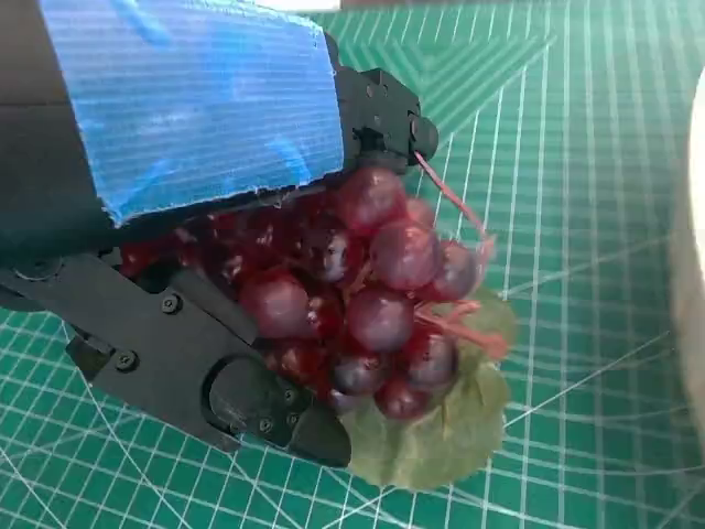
closest to cam between the spot at pixel (561, 406) and the spot at pixel (397, 284)? Reply in plain English.
Answer:
The spot at pixel (397, 284).
is the camera less than 2 in away from the dark red grapes at (375, 299)
Write 1 for yes and 0 for no.
Answer:
0
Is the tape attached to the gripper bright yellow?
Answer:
No, the tape is blue.
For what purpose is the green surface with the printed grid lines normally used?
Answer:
It appears to be a cutting mat, which is normally used to protect a work surface during cutting.
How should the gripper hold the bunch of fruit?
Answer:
Gently, to avoid crushing it.
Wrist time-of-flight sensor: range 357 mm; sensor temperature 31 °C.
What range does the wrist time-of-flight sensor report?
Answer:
The wrist time-of-flight sensor reports a range of 357 mm.
